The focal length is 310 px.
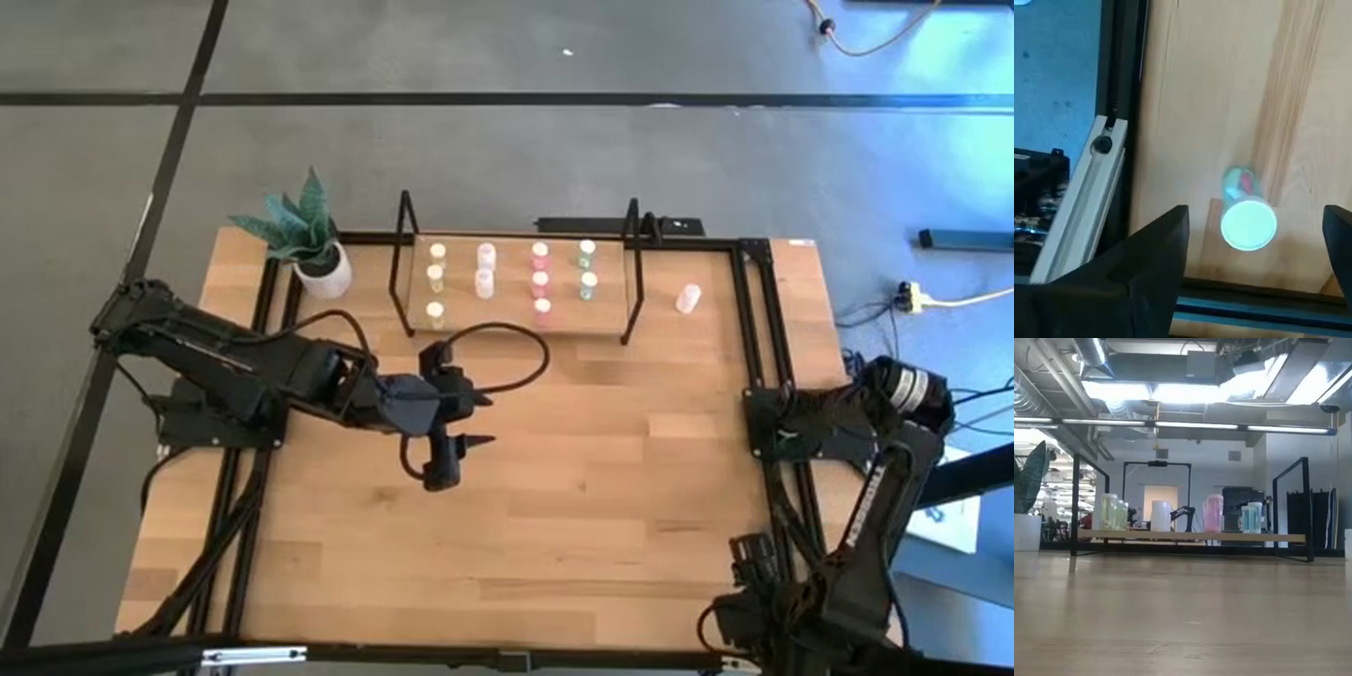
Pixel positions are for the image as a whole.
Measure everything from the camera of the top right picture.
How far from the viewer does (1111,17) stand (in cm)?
18.2

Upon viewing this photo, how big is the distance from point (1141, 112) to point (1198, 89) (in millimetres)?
40

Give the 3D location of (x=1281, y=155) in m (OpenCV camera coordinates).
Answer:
(0.065, -0.009, 0.194)

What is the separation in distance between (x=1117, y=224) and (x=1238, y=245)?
10.5 cm

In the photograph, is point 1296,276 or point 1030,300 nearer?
point 1030,300

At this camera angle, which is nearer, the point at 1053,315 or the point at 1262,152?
the point at 1053,315

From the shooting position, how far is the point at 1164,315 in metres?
0.08

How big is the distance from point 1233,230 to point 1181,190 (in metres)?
0.08

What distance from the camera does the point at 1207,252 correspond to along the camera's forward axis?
225mm

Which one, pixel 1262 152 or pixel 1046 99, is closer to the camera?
pixel 1262 152

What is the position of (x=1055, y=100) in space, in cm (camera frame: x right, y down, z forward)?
(-29.8, -16.3, 78.2)

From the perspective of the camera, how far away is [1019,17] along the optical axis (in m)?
0.73

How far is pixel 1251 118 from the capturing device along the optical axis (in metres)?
0.19

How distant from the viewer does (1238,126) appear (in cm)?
19.3

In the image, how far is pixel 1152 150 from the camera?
0.21 m

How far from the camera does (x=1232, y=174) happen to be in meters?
0.20

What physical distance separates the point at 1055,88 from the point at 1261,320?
729 millimetres
